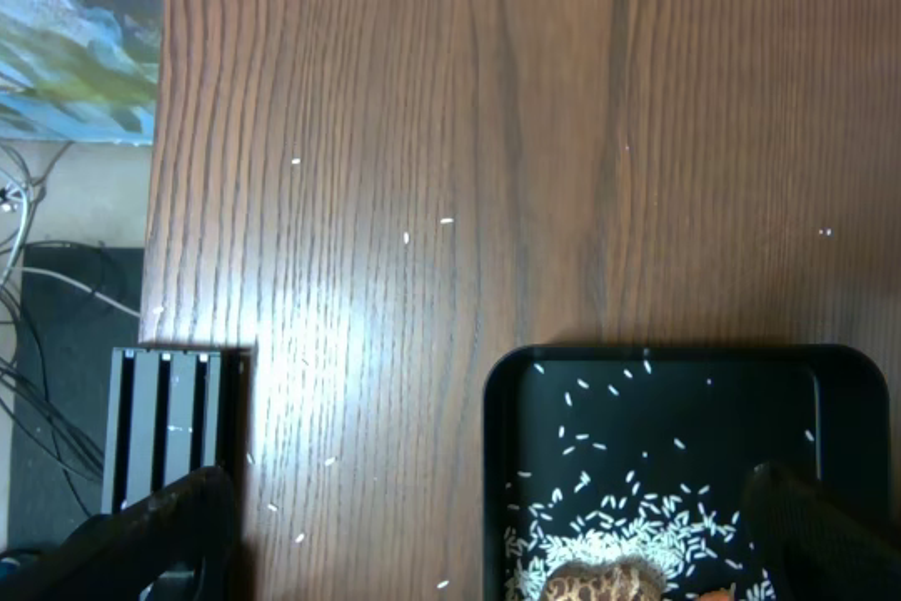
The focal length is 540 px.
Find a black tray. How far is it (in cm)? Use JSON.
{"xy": [744, 401], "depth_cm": 28.6}
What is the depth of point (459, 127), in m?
0.299
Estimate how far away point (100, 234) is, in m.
1.153
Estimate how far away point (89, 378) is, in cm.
112.8
